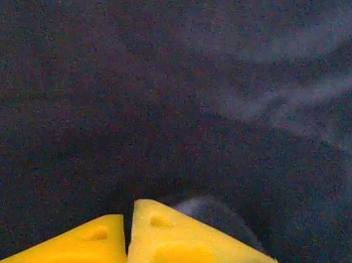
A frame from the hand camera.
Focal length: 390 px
From the jaws, how far left or right is the navy cloth seen at [109, 20]?
Answer: Left: 0.3 in
Would the navy cloth seen at [109, 20] remain out ahead of the end effector after it moves 4.9 in forward? (Y/N)
Answer: N
Along the gripper frame's vertical axis, how far is the navy cloth seen at [109, 20] from where the gripper points?
Answer: Up: 1.4 in
